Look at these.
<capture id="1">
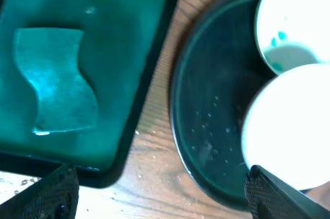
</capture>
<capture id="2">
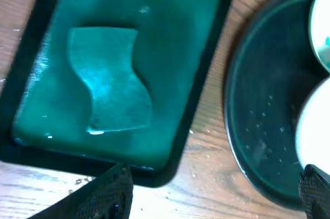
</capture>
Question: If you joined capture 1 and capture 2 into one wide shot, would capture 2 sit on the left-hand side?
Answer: Yes.

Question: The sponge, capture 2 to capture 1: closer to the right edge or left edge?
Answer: Left edge.

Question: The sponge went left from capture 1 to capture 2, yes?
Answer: No.

